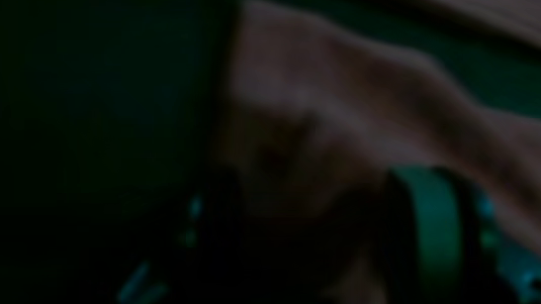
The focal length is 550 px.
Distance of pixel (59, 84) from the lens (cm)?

11.8 centimeters

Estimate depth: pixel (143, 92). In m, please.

0.124 meters

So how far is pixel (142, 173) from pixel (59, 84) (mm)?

24 millimeters

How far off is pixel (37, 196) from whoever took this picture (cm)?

11.2 centimeters

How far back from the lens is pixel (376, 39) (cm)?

15.0 centimeters

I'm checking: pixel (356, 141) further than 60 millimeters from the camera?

Yes

